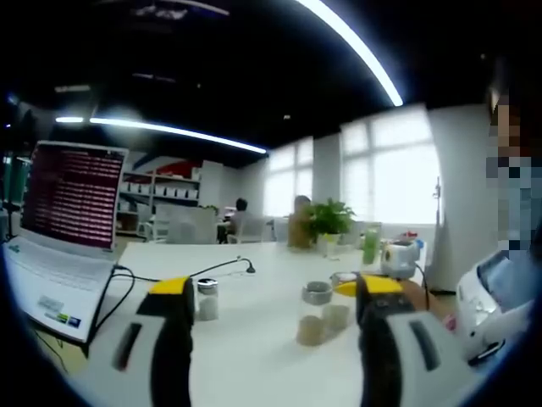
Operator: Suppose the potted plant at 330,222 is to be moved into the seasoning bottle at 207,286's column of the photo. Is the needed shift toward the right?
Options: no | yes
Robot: no
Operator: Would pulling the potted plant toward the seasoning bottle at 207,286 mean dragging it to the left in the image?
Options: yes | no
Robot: yes
